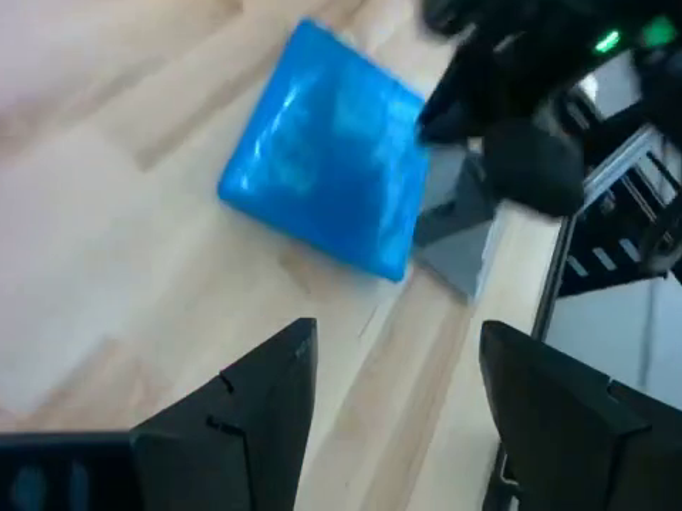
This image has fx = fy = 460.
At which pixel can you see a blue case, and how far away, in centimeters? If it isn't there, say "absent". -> <328, 185>, 31.9 cm
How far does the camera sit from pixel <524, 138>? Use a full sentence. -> Pixel <524, 138> lies at roughly 22.5 cm from the camera.
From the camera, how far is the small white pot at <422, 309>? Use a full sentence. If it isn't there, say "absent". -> absent
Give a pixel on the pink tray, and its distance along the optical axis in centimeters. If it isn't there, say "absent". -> absent
